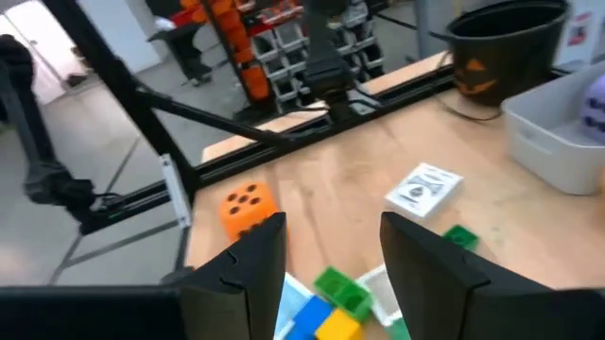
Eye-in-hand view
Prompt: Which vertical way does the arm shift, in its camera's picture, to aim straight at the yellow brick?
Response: down

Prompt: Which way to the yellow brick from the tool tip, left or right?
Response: right

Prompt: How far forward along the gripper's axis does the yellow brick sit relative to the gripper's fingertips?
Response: 140 mm

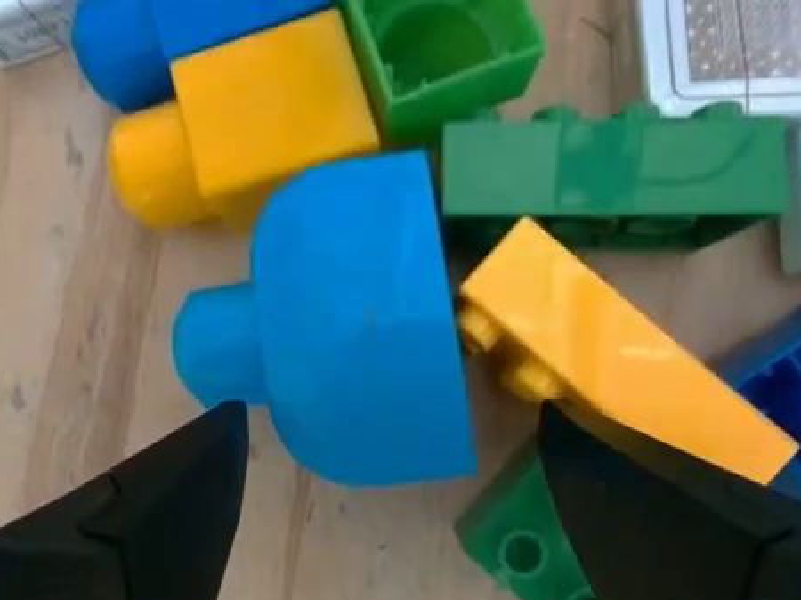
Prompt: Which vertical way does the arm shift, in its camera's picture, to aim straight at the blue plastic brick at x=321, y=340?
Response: up

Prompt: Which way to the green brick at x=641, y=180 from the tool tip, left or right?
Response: right

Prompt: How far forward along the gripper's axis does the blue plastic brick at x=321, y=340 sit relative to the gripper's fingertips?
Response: 6 mm

